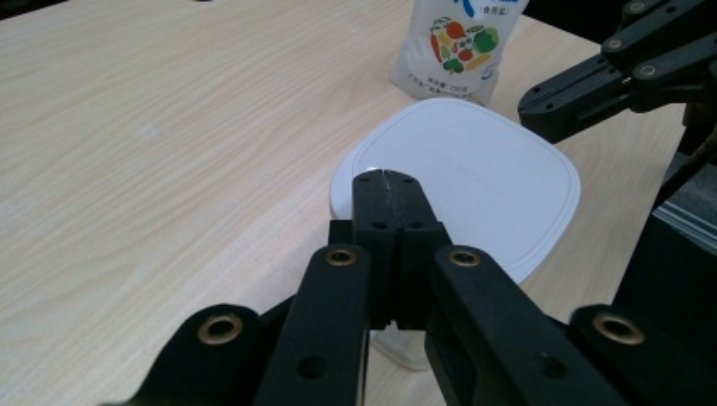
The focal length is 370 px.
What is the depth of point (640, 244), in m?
0.291
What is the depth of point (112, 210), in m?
0.245
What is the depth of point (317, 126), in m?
0.309
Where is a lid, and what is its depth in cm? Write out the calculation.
Location: (460, 181)
Edge pixels: (359, 145), (570, 219)
Size in the image = sqrt((570 - 359)^2 + (219 - 145)^2) = 224 px
Real size: about 6.9 cm
Depth = focal length * real size / size in the image = 370 * 6.9 / 224 = 11.4 cm
